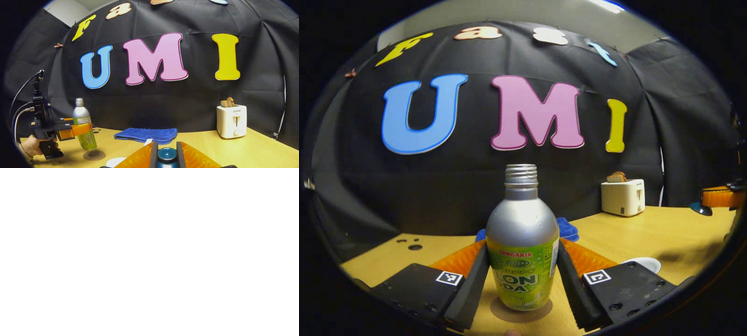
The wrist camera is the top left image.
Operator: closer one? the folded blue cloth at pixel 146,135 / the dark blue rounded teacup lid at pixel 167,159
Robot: the dark blue rounded teacup lid
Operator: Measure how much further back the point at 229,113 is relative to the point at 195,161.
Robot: about 10.8 in
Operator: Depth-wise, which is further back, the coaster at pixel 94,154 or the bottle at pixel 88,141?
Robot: the coaster
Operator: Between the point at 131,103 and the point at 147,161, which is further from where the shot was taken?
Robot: the point at 131,103
